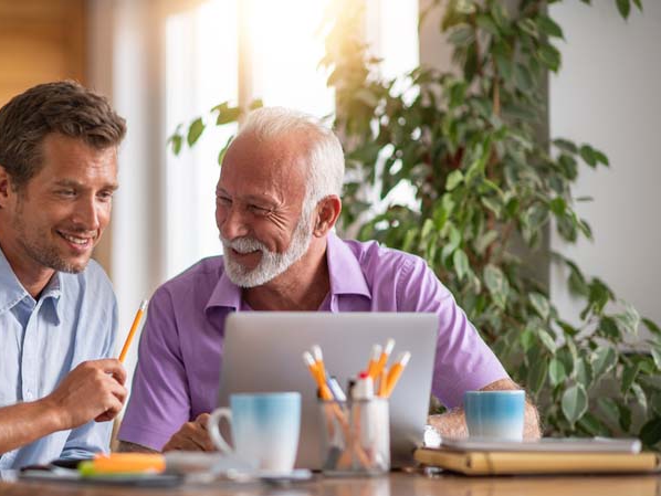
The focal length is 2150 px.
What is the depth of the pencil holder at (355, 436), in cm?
279.6
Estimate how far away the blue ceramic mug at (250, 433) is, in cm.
271.7
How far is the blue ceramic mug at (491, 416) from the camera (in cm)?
294.9
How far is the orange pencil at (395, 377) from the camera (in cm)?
281.8
